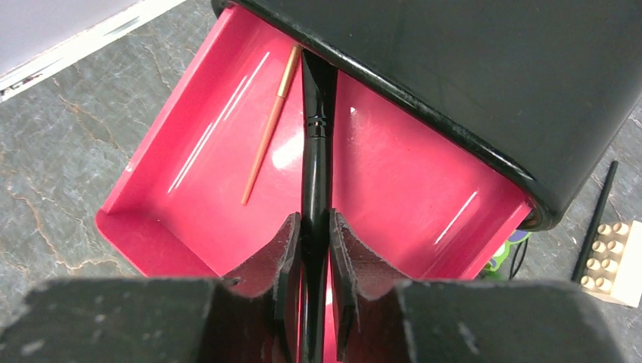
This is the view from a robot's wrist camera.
[request] What's the depth to the surface at (547,247)? Report lengths in inches. Leave out the unit.
[reply] 11.2
[request] Please report the distance between the lens and the surface at (254,274). Report lengths in inches. Leave out the unit.
[reply] 3.1
[request] What is the distance between the camera and the surface at (338,221)? Report lengths in inches. Leave out the unit.
[reply] 5.1
[request] Quick one: depth of the surface at (35,27)? Report lengths in inches. Leave out the unit.
[reply] 15.1
[request] From where the camera stands, is the surface at (178,27) or the surface at (305,333) closer?
[reply] surface at (305,333)
